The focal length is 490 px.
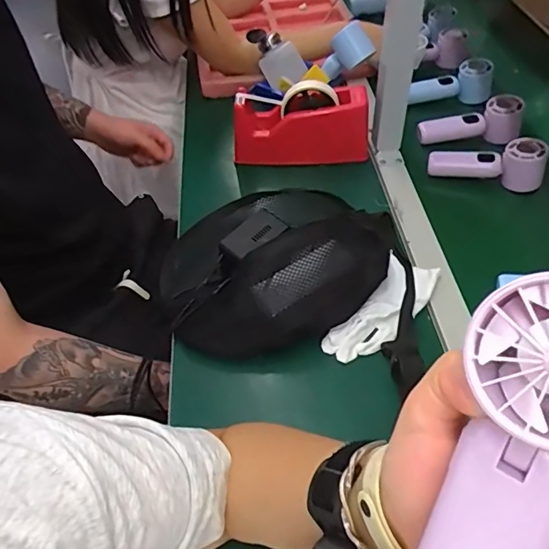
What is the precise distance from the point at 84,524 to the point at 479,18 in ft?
4.264

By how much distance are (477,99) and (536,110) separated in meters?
0.337

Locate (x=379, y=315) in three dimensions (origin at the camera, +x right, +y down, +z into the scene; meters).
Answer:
(0.117, 0.046, 0.544)

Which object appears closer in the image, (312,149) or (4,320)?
(4,320)

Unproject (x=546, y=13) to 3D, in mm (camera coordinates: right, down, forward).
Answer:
(541, -518, 969)

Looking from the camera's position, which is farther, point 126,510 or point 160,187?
point 160,187

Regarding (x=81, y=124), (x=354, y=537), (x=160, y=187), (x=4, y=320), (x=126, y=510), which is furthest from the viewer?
(x=160, y=187)

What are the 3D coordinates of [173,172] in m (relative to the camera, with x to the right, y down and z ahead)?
(-0.212, -0.213, 1.023)

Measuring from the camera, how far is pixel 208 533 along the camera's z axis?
33.5 cm

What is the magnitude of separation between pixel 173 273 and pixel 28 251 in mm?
171

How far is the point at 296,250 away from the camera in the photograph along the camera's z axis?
55.1 centimetres

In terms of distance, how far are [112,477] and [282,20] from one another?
3.261 feet

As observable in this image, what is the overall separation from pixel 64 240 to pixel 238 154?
11.00 inches

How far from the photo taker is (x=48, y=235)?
599mm

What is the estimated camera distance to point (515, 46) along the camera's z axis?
1071mm

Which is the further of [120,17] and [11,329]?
[120,17]

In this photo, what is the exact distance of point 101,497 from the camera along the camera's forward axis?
0.264 meters

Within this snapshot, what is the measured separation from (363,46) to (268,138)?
0.210m

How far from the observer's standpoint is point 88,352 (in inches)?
21.42

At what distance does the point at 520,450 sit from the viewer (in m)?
0.167

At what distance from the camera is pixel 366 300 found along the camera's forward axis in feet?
1.794

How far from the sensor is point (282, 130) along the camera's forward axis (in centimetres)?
71.0

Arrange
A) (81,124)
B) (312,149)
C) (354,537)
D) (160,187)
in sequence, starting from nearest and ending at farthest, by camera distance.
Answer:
(354,537)
(312,149)
(81,124)
(160,187)
